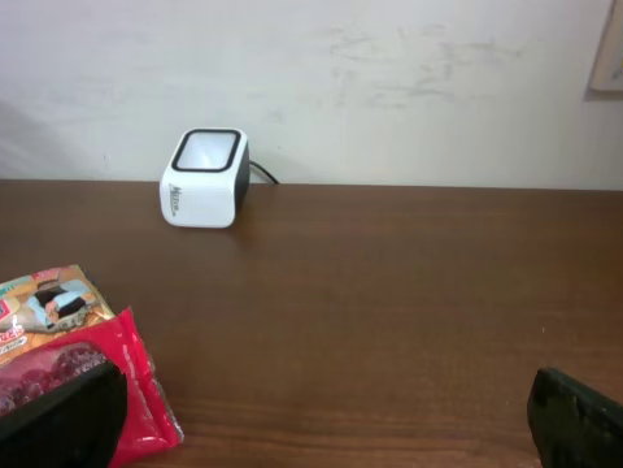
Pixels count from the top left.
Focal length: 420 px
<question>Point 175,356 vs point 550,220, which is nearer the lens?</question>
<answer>point 175,356</answer>
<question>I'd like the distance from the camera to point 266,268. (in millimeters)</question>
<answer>440</answer>
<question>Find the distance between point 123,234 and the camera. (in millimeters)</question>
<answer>505</answer>
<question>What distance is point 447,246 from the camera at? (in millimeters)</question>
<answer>472</answer>
